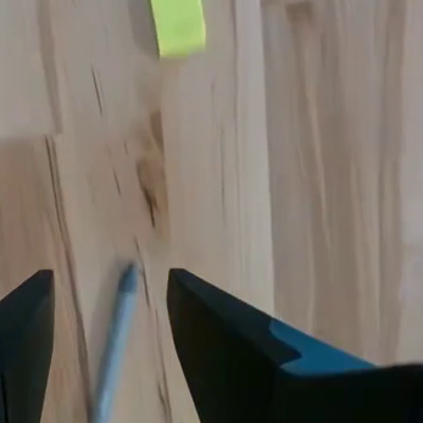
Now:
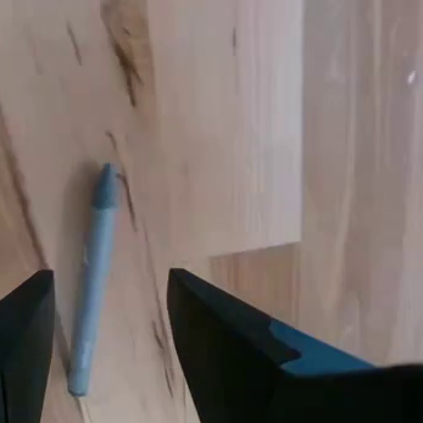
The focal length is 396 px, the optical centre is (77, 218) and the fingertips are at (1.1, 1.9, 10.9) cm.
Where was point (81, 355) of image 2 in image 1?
[101, 403]
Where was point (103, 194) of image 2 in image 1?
[127, 281]
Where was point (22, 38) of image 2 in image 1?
[84, 177]
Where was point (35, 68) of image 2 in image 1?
[91, 197]
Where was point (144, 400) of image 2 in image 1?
out of view
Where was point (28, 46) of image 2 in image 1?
[87, 183]
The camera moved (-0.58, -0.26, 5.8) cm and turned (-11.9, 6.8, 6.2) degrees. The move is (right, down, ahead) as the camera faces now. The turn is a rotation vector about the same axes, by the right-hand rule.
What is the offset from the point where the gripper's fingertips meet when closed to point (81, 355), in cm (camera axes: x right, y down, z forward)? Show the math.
Same point in image 1: (101, 403)
Lens distortion: small
With the camera's turn undone = (101, 403) rotated by (11.9, -6.8, -6.2) degrees = (68, 309)
Disparity in y = 309 - 355 = -46 px
Pixels from centre = 309 - 218 = 91 px
Depth = (focal length * move down - pixels from centre * move ahead) / disparity = (396 * (-0.26) - 91 * 5.8) / (-46) = (-102.96 - 527.8) / (-46) = -630.76 / (-46) = 13.7 cm
Right of the camera = (x - centre x) * depth / focal length = (81 - 77) * 13.7 / 396 = 0.1 cm
Down from the camera = (y - centre y) * depth / focal length = (355 - 218) * 13.7 / 396 = 4.7 cm
Offset = (right, down, depth) - fingertips = (0.1, 4.7, 13.7) - (1.1, 1.9, 10.9) = (-1.0, 2.8, 2.8) cm
Would the fingertips close on that exact spot? no
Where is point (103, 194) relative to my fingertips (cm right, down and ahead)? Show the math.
Same point in image 1: (127, 281)
Lens distortion: small
With the camera's turn undone = (127, 281) rotated by (11.9, -6.8, -6.2) degrees = (81, 195)
Disparity in x = 81 - 103 = -22 px
Pixels from centre = 81 - 77 = 4 px
Depth = (focal length * move right - pixels from centre * move ahead) / disparity = (396 * (-0.58) - 4 * 5.8) / (-22) = (-229.68 - 23.2) / (-22) = -252.88 / (-22) = 11.5 cm
Right of the camera = (x - centre x) * depth / focal length = (103 - 77) * 11.5 / 396 = 0.8 cm
Down from the camera = (y - centre y) * depth / focal length = (194 - 218) * 11.5 / 396 = -0.7 cm
Offset = (right, down, depth) - fingertips = (0.8, -0.7, 11.5) - (1.1, 1.9, 10.9) = (-0.3, -2.6, 0.6) cm
Would the fingertips close on that exact spot? no
